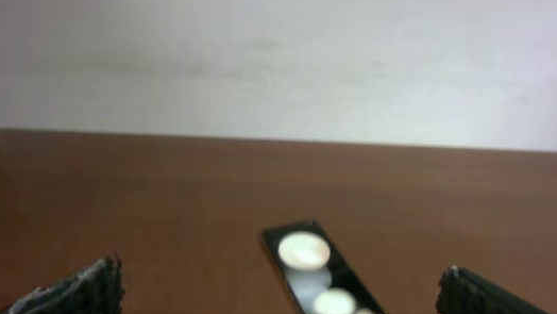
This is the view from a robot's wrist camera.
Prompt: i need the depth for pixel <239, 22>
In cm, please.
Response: roughly 55.3 cm

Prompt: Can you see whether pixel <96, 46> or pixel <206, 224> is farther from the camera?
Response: pixel <96, 46>

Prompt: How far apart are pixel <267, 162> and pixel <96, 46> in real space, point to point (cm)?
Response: roughly 34.3 cm

